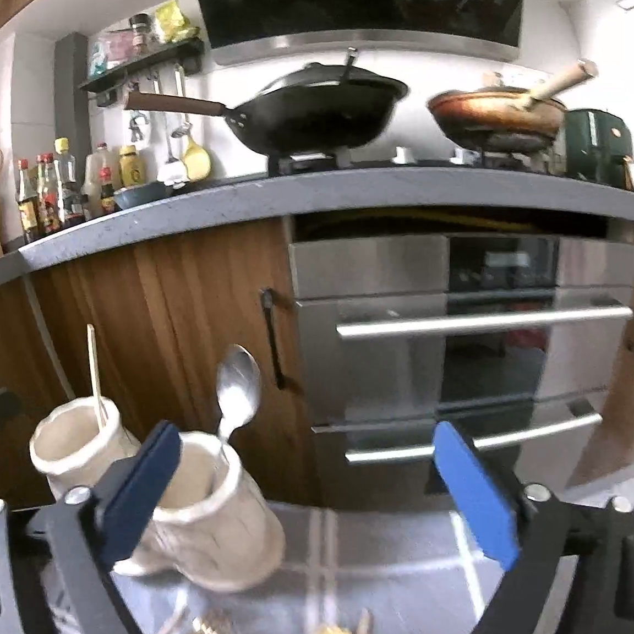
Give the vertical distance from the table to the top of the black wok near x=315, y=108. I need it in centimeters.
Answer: 47.5
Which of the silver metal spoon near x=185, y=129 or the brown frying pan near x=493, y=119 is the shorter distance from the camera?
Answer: brown frying pan
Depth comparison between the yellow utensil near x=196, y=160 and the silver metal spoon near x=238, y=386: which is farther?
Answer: yellow utensil
